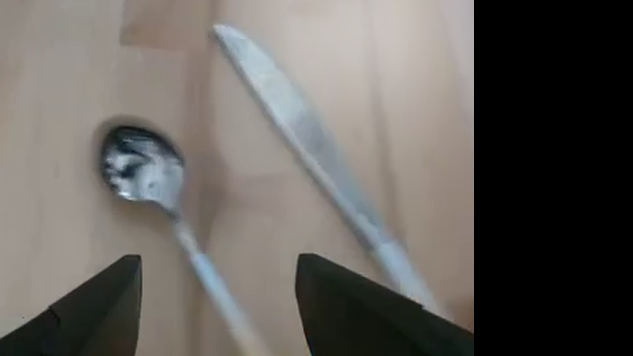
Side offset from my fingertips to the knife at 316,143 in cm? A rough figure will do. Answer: 5 centimeters right
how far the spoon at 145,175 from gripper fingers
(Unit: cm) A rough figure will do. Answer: 8 centimeters
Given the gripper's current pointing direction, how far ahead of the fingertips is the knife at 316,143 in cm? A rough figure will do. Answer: 10 centimeters
